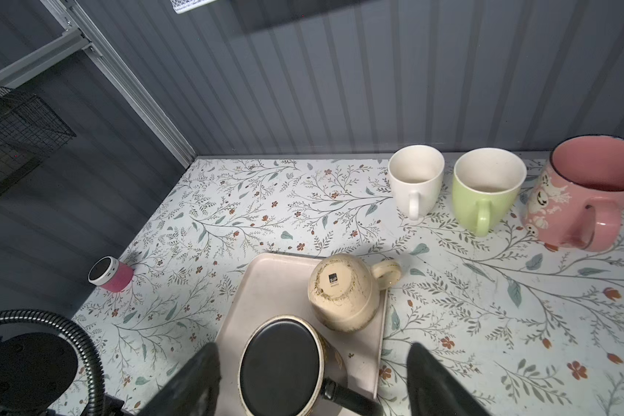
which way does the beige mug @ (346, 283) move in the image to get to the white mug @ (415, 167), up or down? up
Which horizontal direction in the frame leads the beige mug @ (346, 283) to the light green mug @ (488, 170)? right
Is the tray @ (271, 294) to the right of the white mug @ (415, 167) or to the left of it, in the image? left
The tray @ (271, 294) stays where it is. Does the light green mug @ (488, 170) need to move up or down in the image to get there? down
